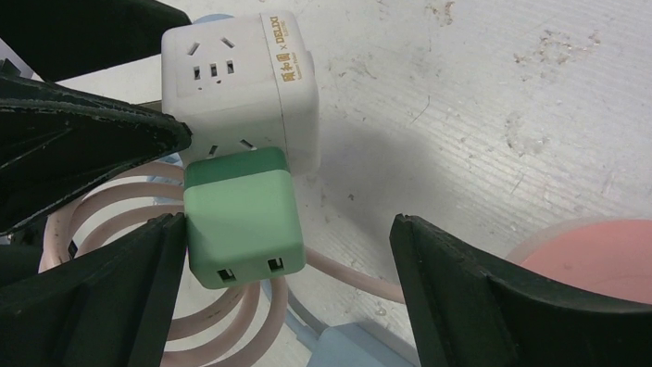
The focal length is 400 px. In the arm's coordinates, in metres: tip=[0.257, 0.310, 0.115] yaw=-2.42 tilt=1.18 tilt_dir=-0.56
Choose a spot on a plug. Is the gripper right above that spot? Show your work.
Plug: pixel (238, 87)
Going straight down, the gripper lands at: (288, 221)
Gap right in the picture ≈ -0.007 m
Gap up in the picture ≈ 0.047 m
Picture right, in the arm's axes = (cos(yaw), sin(yaw)) = (cos(-2.42), sin(-2.42)) = (-0.751, -0.661)
Picture up, in the arm's axes = (-sin(yaw), cos(yaw)) = (0.661, -0.751)
Move = gap right × picture right + gap up × picture up = -0.007 × (-0.751, -0.661) + 0.047 × (0.661, -0.751) = (0.036, -0.031) m
New position = tip + move = (0.257, 0.310) + (0.036, -0.031) = (0.293, 0.279) m
Distance to move = √(0.036² + (-0.031)²) = 0.048 m
Lined up (within 0.02 m)? 0.048 ≥ 0.02, so no
